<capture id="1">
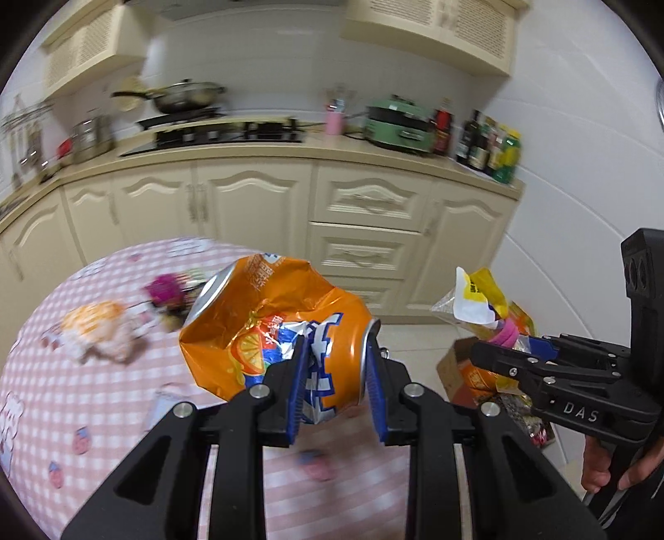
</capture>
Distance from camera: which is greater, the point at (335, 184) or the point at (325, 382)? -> The point at (335, 184)
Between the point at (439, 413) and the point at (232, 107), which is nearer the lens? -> The point at (439, 413)
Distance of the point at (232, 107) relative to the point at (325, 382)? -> Roughly 1.360 m
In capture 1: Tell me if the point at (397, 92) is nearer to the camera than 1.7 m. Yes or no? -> Yes
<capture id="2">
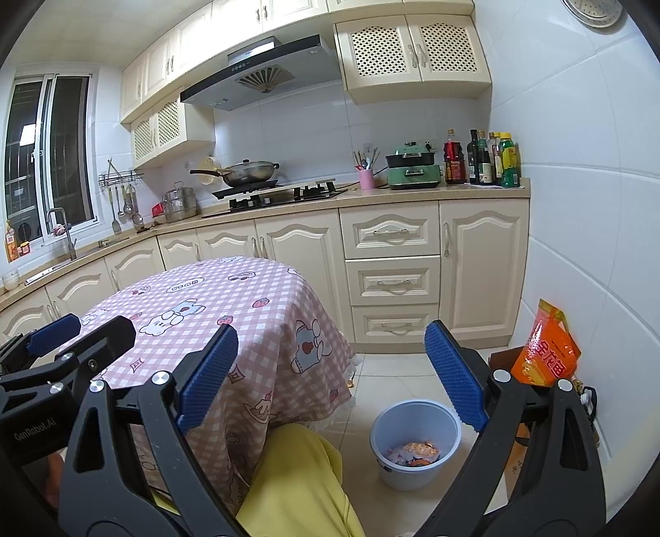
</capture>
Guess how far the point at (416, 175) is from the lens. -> Roughly 1.005 m
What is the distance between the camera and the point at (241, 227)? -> Roughly 1.171 m
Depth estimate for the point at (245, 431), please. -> Roughly 0.294 m
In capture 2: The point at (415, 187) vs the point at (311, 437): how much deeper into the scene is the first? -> Roughly 0.676 m
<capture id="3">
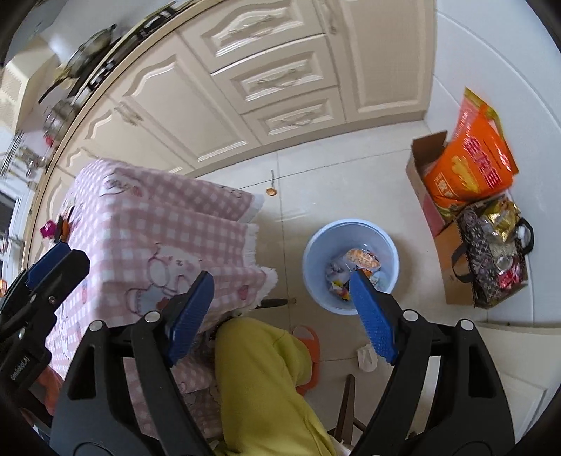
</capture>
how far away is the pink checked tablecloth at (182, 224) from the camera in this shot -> Roughly 0.286 m
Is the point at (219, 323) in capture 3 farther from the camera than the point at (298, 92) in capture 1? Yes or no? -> No
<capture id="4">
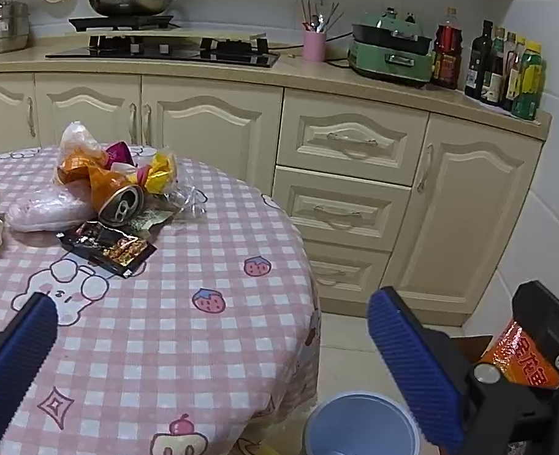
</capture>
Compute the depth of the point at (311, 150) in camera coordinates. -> Roughly 1.017 m
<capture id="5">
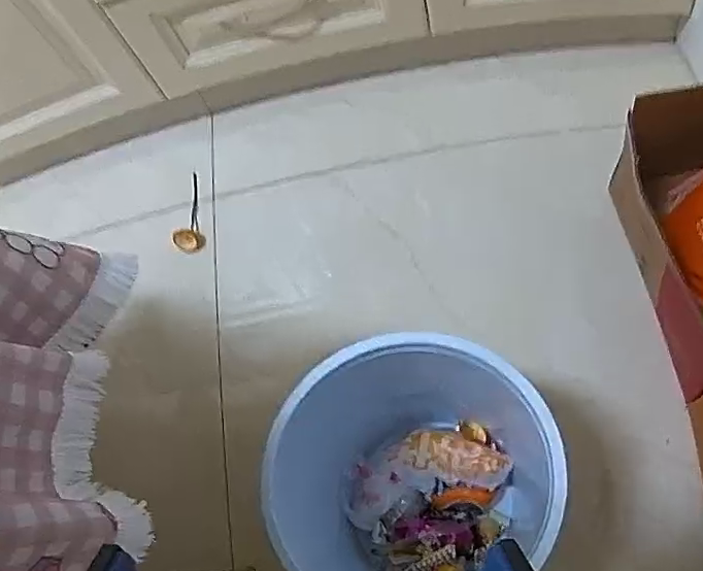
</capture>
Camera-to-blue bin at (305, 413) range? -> Roughly 0.532 m
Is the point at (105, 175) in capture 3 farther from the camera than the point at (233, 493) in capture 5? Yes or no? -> No
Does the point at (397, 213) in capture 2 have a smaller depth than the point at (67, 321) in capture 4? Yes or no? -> No
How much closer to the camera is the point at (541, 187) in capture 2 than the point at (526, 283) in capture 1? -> 0.110 m
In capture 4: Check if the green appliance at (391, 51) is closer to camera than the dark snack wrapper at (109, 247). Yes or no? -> No
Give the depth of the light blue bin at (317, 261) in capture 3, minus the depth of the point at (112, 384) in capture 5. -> -0.231 m
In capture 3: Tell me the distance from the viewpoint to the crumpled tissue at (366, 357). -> Roughly 0.570 m
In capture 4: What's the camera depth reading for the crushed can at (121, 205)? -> Roughly 0.358 m
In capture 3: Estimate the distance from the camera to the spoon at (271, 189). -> Roughly 0.979 m
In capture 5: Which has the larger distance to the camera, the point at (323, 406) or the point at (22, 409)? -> The point at (323, 406)
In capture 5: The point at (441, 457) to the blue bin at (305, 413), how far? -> Roughly 0.207 m
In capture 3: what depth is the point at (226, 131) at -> Roughly 0.878 m
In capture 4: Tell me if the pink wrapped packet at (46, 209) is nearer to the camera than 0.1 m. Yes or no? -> No
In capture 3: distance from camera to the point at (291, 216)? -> Roughly 0.901 m
